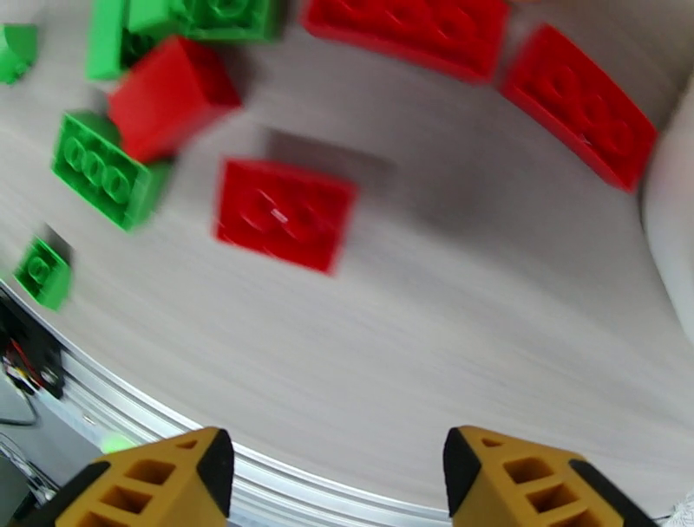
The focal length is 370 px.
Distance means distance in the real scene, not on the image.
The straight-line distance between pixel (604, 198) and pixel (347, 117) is 12 cm.
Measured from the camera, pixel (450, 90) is 12 cm away.
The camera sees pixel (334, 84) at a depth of 13 cm.
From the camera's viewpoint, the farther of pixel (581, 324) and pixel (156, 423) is pixel (156, 423).
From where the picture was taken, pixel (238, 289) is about 16 cm away.
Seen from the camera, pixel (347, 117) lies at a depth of 13 cm.
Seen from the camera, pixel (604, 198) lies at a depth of 13 cm.
